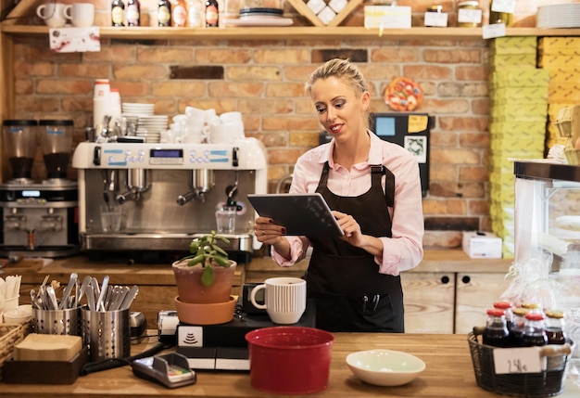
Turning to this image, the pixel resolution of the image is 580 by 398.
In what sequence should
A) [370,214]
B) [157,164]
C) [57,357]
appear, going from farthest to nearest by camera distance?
[157,164]
[370,214]
[57,357]

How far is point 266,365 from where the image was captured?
182 centimetres

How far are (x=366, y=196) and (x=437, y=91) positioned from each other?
1693mm

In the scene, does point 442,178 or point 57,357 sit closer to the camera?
point 57,357

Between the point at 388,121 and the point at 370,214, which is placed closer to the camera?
the point at 370,214

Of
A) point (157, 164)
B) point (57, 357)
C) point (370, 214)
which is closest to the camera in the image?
point (57, 357)

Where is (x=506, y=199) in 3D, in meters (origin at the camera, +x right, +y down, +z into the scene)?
(1.07, 0.00, 3.97)

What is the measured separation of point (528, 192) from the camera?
91.9 inches

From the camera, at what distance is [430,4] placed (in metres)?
4.16

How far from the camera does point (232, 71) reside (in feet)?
13.9

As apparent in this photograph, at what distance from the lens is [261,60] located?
4223 mm

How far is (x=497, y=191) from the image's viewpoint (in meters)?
4.05

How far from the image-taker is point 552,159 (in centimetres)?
238

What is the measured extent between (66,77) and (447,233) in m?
2.20

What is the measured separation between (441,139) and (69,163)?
197cm

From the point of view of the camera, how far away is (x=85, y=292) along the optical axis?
2.09 meters

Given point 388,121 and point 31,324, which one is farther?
point 388,121

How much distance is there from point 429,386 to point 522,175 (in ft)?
2.46

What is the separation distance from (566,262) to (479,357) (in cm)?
54

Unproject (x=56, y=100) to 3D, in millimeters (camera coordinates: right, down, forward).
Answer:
(-1249, -524, 4270)

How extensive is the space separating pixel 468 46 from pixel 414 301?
1.38 metres

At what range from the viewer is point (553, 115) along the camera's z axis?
3967 mm

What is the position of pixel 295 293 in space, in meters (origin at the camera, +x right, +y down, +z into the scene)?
(0.01, 0.25, 2.07)
